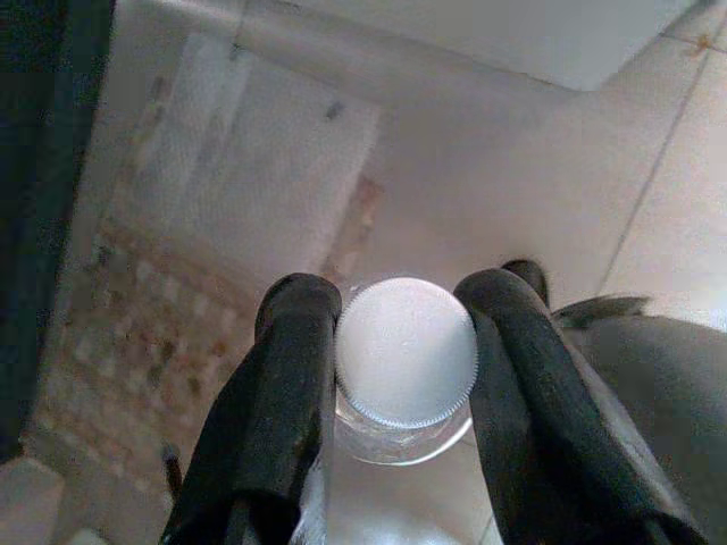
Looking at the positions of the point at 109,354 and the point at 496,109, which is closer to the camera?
the point at 496,109

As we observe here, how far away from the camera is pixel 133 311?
74.8 centimetres

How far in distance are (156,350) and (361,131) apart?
48.1 cm

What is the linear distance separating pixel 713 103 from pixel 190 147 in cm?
71.5

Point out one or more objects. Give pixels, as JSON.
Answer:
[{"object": "clear white-capped bottle", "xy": [406, 367]}]

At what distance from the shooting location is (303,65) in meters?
0.648

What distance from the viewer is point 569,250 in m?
0.606

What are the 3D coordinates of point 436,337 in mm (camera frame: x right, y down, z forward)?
(13, 13, 85)

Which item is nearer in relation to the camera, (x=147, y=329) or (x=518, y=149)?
(x=518, y=149)

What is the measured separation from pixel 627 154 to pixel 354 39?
1.260 ft

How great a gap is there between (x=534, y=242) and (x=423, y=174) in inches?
6.94

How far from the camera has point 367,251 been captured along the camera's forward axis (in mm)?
654

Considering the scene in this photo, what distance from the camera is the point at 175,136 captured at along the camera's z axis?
0.703 meters

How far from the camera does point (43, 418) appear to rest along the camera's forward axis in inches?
31.41

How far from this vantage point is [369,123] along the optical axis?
0.636 metres

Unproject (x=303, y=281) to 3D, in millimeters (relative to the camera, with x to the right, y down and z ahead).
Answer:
(-13, 2, 96)

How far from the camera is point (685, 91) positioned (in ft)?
1.865

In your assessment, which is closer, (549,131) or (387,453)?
(387,453)
